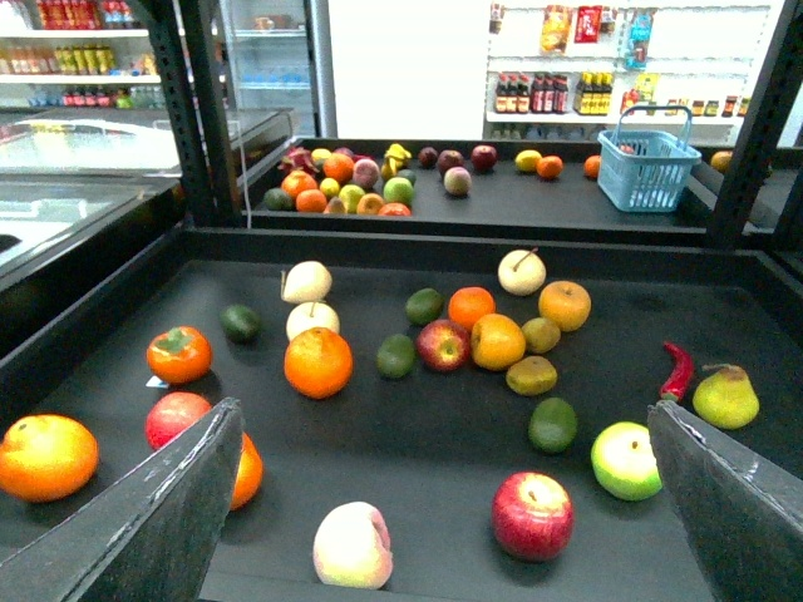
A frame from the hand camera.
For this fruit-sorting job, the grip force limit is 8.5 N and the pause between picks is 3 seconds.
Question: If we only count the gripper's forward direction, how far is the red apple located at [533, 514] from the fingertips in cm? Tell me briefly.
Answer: About 24.7 cm, forward only.

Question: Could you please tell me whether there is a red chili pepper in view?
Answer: Yes, on the right side.

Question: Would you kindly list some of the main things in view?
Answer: Assorted fruit, a chili pepper, dark bins, a blue basket, shelves of bottles, gripper fingers

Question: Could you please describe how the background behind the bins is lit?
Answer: Bright, with washed-out white areas

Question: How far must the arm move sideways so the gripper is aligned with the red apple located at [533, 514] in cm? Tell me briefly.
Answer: 12.2 cm right or so.

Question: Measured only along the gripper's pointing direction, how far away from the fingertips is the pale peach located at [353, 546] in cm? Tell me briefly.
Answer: Approx. 21.2 cm.

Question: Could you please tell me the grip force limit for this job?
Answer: The grip force limit is 8.5 N.

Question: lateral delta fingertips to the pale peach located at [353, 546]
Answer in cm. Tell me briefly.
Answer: Should be 5.4 cm left.

